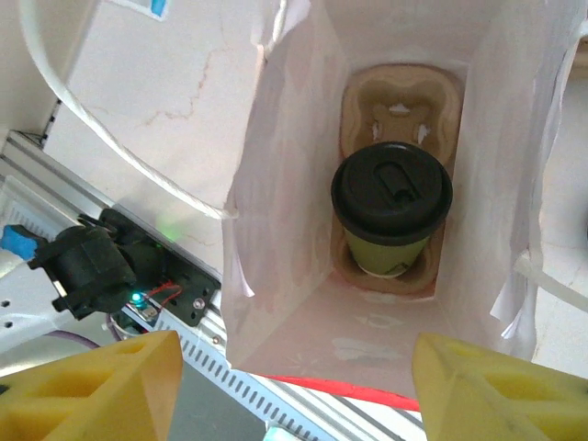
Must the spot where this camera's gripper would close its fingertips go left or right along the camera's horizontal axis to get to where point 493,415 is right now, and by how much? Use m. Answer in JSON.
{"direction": "right", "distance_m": 0.032}

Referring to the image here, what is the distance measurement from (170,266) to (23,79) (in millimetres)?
358

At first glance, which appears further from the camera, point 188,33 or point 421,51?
point 188,33

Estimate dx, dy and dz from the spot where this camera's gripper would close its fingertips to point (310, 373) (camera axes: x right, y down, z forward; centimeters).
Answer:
(0.7, 3.5, 6.8)

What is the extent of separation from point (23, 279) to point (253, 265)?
0.862 feet

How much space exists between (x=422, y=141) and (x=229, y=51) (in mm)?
254

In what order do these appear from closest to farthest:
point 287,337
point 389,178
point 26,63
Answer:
point 287,337 → point 389,178 → point 26,63

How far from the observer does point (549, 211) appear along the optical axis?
1.133ft

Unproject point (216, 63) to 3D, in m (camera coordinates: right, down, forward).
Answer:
(-0.094, -0.194, 0.444)

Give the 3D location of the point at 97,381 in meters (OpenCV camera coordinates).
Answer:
(-0.039, 0.033, 0.072)

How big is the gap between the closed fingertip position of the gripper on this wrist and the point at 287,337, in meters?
0.12

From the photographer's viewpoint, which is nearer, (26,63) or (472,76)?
(472,76)

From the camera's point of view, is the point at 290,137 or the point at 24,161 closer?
the point at 290,137

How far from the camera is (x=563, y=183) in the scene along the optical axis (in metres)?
0.34

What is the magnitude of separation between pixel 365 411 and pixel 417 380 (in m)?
0.36

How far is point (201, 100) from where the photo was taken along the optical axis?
17.79 inches

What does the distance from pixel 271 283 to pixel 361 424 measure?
11.27 inches

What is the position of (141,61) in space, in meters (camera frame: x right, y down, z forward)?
(-0.201, -0.212, 0.476)

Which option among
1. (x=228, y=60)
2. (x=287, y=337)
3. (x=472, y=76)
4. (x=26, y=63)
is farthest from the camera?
(x=26, y=63)

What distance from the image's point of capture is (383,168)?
0.869 ft

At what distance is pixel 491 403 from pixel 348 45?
0.984 ft

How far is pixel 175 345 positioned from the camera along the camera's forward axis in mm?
91

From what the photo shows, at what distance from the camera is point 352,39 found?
0.961 ft

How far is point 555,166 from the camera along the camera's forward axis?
34.3 centimetres

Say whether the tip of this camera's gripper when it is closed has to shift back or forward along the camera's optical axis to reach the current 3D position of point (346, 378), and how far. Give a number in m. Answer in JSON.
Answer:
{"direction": "forward", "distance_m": 0.063}

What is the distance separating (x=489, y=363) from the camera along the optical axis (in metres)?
0.07

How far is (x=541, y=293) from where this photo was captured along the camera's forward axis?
35.1 cm
